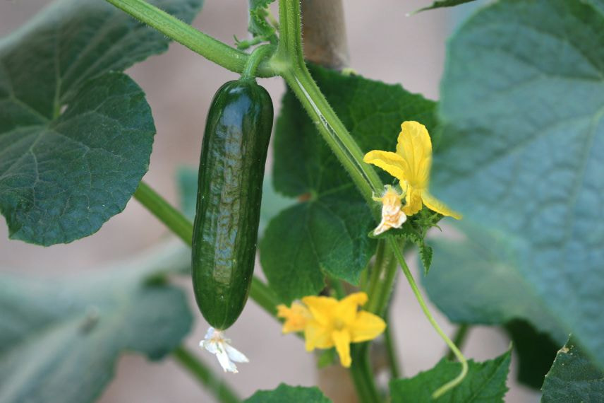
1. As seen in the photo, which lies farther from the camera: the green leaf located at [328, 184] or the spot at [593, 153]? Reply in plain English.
Of the green leaf located at [328, 184] and the spot at [593, 153], the one farther from the camera is the green leaf located at [328, 184].
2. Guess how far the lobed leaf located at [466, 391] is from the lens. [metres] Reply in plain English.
The lobed leaf located at [466, 391] lies at roughly 0.584 m from the camera.
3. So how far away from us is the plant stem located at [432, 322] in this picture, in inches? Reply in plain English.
Looking through the camera, the plant stem located at [432, 322] is about 21.4 in away.
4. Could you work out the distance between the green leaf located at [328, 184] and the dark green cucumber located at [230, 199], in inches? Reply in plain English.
The dark green cucumber located at [230, 199] lies at a distance from the green leaf located at [328, 184] of about 5.2 in.
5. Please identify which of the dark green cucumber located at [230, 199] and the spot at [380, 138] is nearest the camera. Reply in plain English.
Between the spot at [380, 138] and the dark green cucumber located at [230, 199], the nearer to the camera turns out to be the dark green cucumber located at [230, 199].
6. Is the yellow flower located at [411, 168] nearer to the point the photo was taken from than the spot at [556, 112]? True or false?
False
